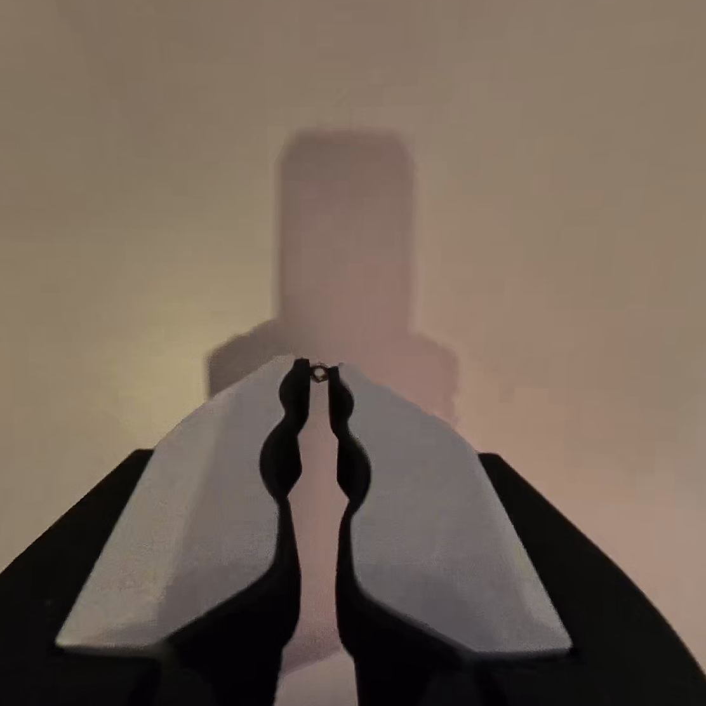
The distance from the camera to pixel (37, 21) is 6.7 inches.
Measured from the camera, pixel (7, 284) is 6.9 inches away.
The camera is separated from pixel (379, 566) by 2.8 inches.
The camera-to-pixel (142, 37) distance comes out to 7.0 inches.
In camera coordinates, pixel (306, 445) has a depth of 7.9 inches.
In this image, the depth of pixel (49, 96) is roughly 6.8 inches.
